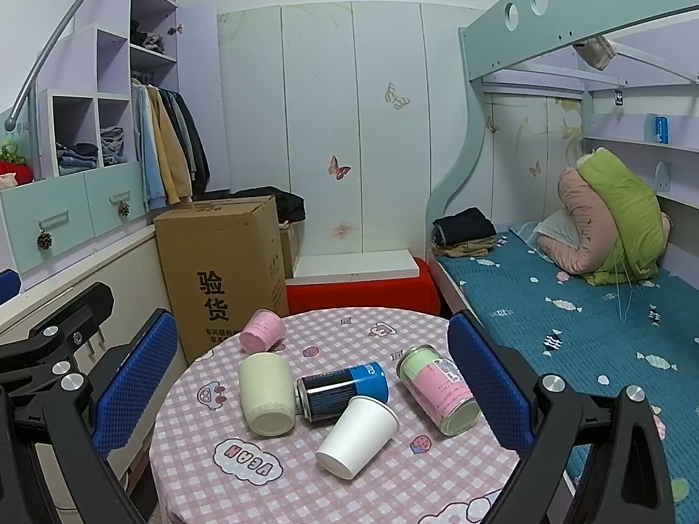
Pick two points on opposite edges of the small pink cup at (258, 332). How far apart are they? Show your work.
Physical span ≈ 6.1 cm
Edge pixels: (247, 323), (275, 345)
Span in pixels = √((275 - 247)² + (345 - 323)²) = 36 px
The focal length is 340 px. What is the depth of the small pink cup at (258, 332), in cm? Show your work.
Depth = focal length · physical span / span in pixels = 340 · 6.1 / 36 = 57.6 cm
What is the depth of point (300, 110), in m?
1.74
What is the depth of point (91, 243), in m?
0.98
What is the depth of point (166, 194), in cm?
133.6
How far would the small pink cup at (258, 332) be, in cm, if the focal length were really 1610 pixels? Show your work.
Depth = focal length · physical span / span in pixels = 1610 · 6.1 / 36 = 272.8 cm
